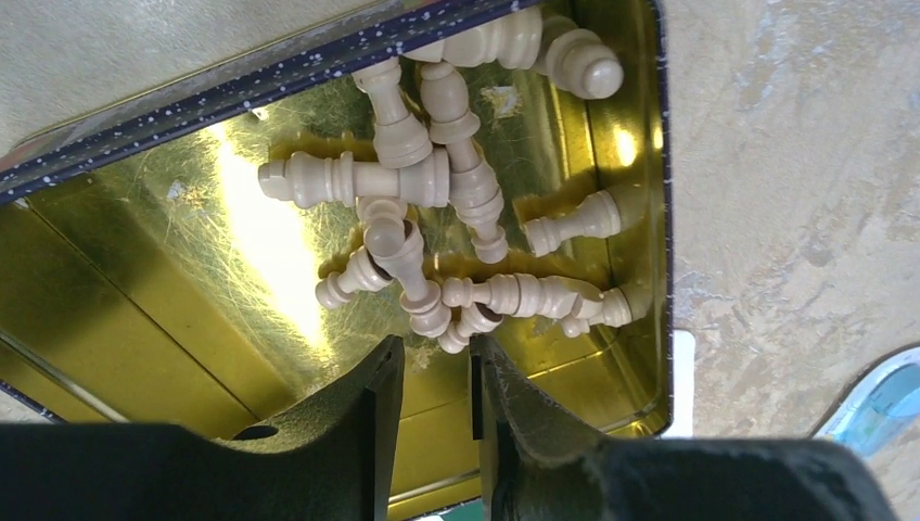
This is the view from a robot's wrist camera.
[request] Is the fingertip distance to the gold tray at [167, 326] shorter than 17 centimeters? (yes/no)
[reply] Yes.
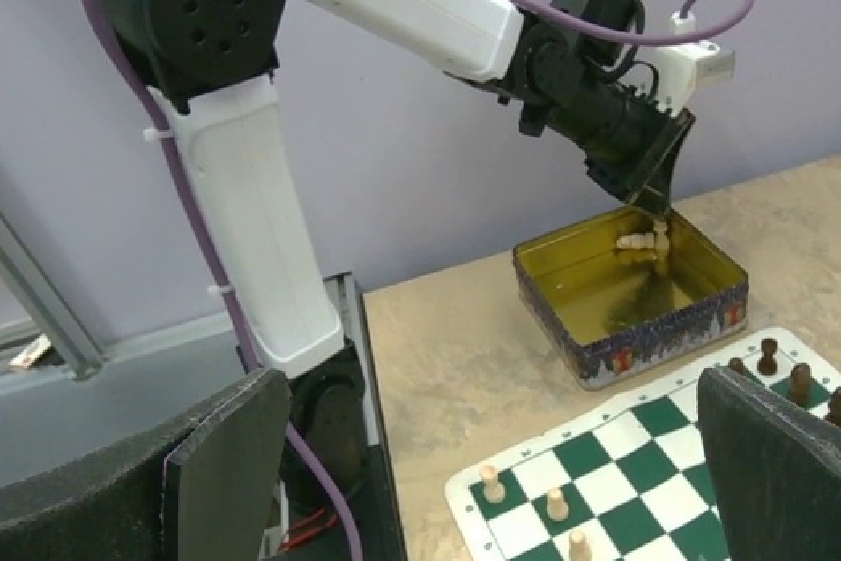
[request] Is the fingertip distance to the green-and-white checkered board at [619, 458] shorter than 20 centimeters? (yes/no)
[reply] No.
